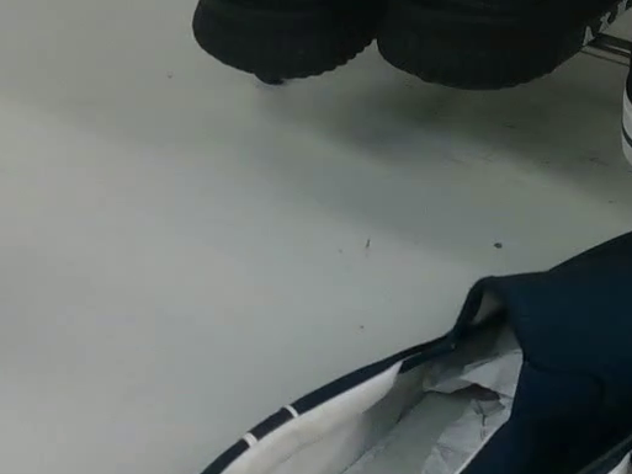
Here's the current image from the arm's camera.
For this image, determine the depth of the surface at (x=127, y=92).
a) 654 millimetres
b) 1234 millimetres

a

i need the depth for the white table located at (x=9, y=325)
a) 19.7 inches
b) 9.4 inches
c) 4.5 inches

a

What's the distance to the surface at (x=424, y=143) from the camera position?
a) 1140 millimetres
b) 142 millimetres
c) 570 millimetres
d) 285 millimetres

c

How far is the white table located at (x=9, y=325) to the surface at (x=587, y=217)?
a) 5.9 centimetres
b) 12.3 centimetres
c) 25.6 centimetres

c

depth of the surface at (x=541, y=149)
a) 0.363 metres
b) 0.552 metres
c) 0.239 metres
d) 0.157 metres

b

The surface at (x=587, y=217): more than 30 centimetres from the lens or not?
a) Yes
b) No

a

